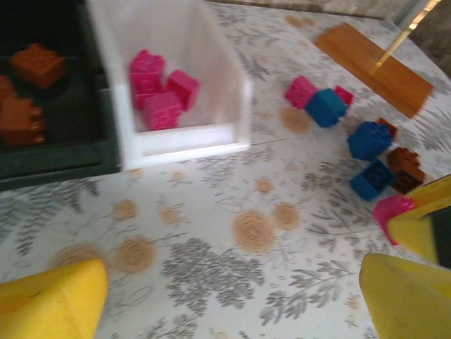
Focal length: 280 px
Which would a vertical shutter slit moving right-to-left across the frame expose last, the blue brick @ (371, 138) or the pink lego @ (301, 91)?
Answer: the pink lego
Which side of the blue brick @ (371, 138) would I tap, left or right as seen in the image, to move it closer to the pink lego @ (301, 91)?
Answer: right
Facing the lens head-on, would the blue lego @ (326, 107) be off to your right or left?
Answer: left
